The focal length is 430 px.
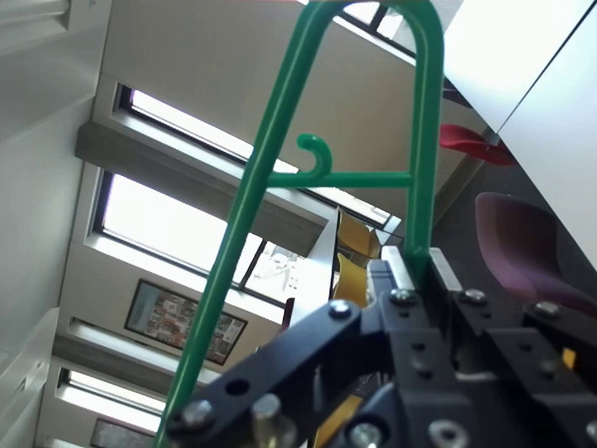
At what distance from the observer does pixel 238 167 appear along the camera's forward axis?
3868 millimetres

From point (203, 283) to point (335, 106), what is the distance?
246.7 centimetres

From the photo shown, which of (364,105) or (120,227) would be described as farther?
(120,227)

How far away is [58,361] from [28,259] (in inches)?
87.87

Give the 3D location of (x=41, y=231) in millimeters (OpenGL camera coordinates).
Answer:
(-2061, -63, -3602)

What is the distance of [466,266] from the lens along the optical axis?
268.7cm

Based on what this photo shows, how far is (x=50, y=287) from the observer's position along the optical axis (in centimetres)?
429.4

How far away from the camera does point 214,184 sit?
376.0 centimetres

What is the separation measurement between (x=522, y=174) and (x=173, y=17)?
2599mm

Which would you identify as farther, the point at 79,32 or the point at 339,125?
the point at 339,125

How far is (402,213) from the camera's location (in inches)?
146.95

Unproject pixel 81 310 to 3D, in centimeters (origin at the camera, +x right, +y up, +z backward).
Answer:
(-242.3, -97.4, -497.0)

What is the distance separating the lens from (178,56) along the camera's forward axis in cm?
324.2

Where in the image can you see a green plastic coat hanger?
(366, 180)

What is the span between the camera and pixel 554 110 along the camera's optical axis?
45.32 inches

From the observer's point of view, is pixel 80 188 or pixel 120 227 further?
pixel 120 227

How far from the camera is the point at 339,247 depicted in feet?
9.718

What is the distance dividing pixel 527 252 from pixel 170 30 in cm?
292.6

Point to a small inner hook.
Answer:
(325, 155)
